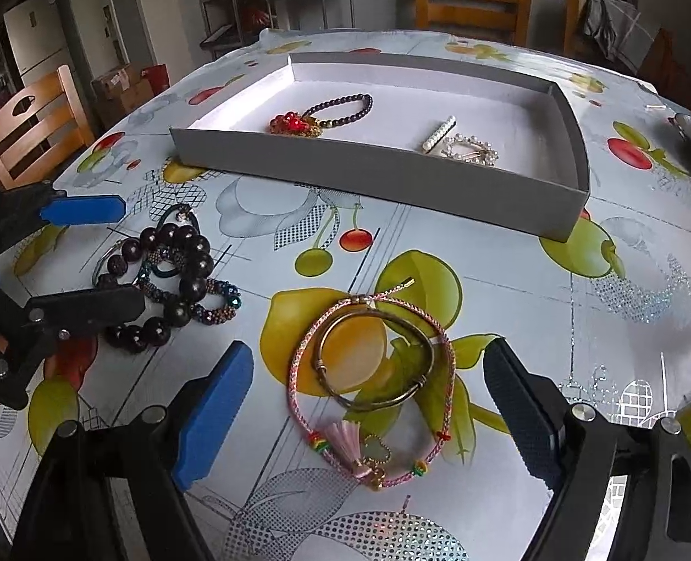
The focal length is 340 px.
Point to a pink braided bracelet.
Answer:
[293, 380]

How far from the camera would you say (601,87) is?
327 millimetres

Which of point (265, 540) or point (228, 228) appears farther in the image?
point (228, 228)

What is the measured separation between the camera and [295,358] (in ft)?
0.460

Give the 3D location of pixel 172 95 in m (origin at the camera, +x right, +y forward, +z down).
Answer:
(-0.271, 0.412, -0.276)

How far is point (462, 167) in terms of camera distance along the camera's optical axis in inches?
6.21

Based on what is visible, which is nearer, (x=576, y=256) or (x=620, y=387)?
(x=620, y=387)

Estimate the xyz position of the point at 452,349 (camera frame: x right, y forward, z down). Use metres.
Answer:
(0.044, 0.135, 0.029)

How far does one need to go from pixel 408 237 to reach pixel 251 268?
8.7 centimetres

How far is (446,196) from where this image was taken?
0.582 feet

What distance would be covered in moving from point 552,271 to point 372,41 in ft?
1.644

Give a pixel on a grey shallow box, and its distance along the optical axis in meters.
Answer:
(369, 172), 0.185 meters

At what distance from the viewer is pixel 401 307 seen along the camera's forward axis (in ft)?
0.504

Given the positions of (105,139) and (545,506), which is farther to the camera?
(105,139)

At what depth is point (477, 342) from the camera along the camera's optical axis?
0.453 ft

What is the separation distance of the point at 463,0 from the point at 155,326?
133.1 centimetres

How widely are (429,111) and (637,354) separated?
25.1 cm

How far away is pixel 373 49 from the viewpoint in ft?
1.399

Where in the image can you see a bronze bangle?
(369, 405)

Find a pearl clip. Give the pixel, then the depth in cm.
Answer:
(437, 134), 22.8 cm

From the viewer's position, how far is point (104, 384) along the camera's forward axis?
14.0cm
